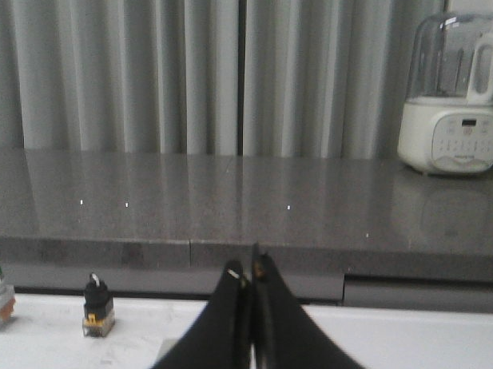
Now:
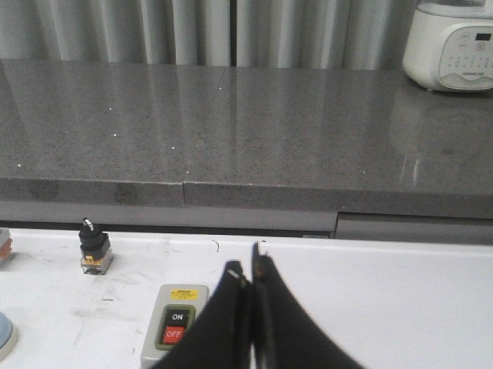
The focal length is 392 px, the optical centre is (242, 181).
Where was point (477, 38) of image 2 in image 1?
[463, 124]
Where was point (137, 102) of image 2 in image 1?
[149, 181]
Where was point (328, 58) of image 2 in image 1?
[328, 150]
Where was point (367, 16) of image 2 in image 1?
[361, 112]
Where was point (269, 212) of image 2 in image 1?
hidden
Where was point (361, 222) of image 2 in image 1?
[369, 287]
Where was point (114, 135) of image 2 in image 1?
[126, 205]
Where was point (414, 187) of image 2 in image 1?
[418, 248]
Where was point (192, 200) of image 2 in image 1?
[199, 262]
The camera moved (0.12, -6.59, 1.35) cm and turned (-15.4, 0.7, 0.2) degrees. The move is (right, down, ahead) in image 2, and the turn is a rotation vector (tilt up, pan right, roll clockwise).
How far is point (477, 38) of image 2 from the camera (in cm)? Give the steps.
Match in image 1: (463, 124)
Lens distortion: small
Without the rotation = (463, 124) rotated by (15.4, -0.7, -0.2) degrees = (474, 9)
Shift in y = 9 - 38 = -29 px
Pixels from centre = 9 - 181 = -172 px
Depth = (focal length × move down - pixels from centre × move ahead) / shift = (392 × (-6.59) - (-172) × 1.35) / (-29) = (-2583.28 - (-232.2)) / (-29) = -2351.08 / (-29) = 81.1 cm
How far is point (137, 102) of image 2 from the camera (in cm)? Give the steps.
Match in image 1: (149, 181)
Lens distortion: small
Without the rotation = (149, 181) rotated by (15.4, -0.7, -0.2) degrees = (140, 73)
Shift in y = 73 - 102 = -29 px
Pixels from centre = 73 - 181 = -108 px
Depth = (focal length × move down - pixels from centre × move ahead) / shift = (392 × (-6.59) - (-108) × 1.35) / (-29) = (-2583.28 - (-145.8)) / (-29) = -2437.48 / (-29) = 84.1 cm
